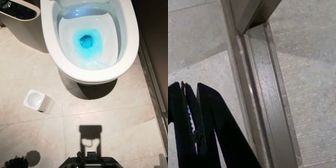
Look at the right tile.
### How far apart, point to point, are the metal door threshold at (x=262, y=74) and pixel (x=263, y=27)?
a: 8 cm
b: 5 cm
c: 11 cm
a

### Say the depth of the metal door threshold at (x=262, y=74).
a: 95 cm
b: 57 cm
b

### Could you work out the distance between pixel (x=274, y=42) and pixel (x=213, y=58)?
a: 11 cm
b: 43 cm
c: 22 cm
a

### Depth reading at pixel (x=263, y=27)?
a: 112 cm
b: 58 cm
b

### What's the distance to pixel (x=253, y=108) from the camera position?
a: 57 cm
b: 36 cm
a

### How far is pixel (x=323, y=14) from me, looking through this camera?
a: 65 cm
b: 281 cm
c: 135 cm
a

